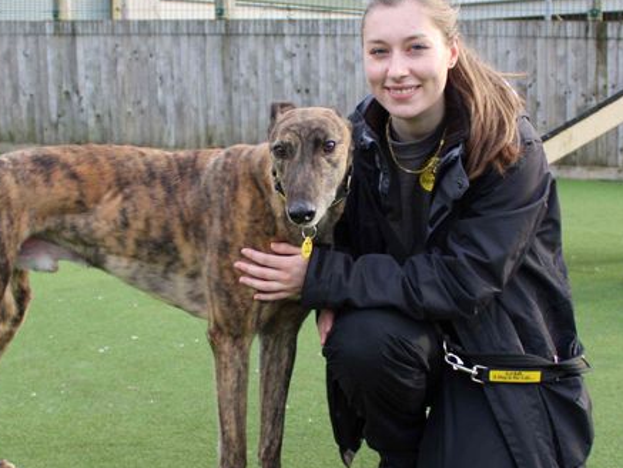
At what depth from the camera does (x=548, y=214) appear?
113 inches

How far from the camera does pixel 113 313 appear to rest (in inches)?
200

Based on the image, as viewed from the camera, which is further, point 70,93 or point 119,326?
point 70,93

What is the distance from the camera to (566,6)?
11.4 metres

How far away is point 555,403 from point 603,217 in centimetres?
540

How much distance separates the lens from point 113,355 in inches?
172

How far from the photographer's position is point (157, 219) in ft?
9.97

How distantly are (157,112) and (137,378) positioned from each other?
7.92m

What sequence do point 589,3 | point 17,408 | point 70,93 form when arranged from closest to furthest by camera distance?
point 17,408 → point 589,3 → point 70,93

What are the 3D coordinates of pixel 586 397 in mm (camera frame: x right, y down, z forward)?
(768, 456, 2850)

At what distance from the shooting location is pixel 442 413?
279 centimetres

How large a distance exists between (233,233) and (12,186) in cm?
66

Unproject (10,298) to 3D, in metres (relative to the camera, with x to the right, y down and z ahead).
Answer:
(-0.95, 0.20, 3.18)

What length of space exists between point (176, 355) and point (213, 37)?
7371mm

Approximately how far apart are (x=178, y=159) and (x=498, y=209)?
39.9 inches

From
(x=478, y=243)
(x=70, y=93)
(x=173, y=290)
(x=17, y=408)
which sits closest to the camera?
(x=478, y=243)

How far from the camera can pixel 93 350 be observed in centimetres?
444

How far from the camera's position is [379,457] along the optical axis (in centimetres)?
321

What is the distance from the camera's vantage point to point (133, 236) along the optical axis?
305 centimetres

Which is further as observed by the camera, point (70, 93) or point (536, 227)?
point (70, 93)

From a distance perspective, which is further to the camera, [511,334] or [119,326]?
[119,326]

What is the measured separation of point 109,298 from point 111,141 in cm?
680

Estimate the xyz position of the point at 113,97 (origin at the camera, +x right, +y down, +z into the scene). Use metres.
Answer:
(-2.32, -1.59, 11.83)
